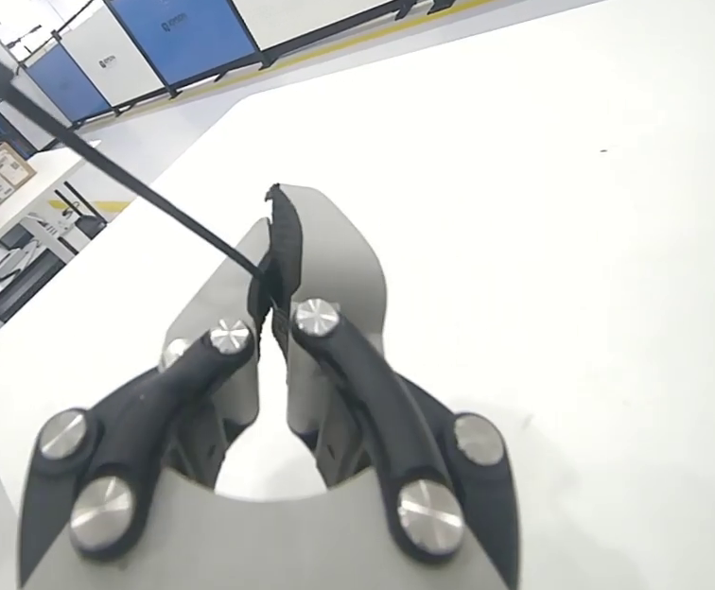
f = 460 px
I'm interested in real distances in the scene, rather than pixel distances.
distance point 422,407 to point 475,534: 21 mm
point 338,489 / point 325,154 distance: 376 mm
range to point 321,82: 528 mm
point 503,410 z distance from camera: 208 mm
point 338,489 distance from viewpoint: 70 mm
